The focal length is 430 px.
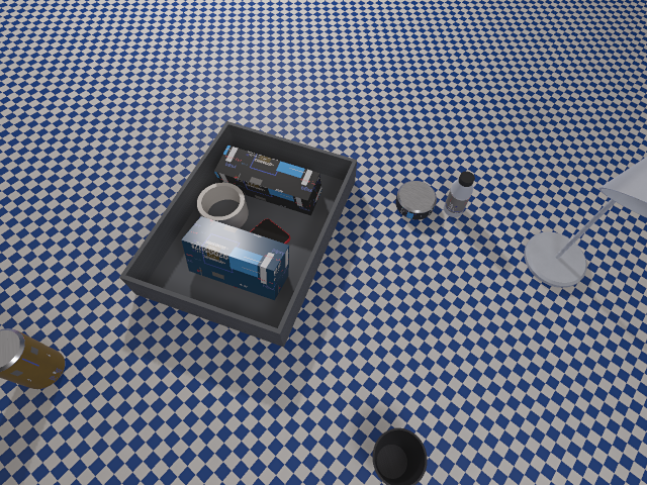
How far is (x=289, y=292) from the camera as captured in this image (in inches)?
32.93

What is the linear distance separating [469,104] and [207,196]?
0.69 meters

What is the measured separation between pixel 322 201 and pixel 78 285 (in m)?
0.50

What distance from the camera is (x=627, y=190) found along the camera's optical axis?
17.61 inches

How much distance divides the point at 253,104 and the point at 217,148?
0.21 m

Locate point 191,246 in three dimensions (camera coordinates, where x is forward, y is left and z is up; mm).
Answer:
(781, 231, -6)

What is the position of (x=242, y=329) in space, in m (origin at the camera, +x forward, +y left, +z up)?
(0.787, 0.144, -0.156)

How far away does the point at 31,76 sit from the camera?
114.0cm

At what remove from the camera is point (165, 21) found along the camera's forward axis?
1255 millimetres

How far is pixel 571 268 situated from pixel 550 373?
223mm

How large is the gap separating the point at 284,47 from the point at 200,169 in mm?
507

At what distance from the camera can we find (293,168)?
88.9 centimetres

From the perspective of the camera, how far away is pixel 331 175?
0.97 metres

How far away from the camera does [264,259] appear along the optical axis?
30.01 inches

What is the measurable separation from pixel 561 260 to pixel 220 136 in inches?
29.77

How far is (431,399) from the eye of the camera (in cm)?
73.6

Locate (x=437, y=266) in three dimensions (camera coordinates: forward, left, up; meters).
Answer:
(0.863, -0.231, -0.048)

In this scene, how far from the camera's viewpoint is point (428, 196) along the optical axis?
2.976 ft
